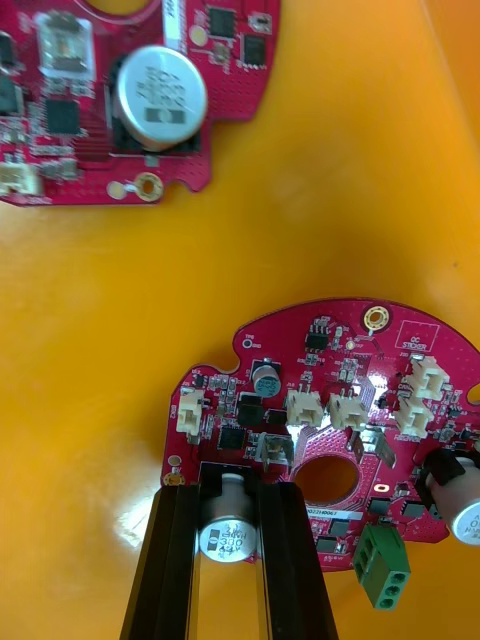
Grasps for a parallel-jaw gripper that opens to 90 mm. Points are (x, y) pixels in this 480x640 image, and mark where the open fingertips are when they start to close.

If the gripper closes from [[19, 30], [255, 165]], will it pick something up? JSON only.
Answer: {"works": true}

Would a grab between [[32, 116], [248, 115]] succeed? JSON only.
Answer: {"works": true}

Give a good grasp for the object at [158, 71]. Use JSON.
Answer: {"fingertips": [[61, 40], [222, 177]]}

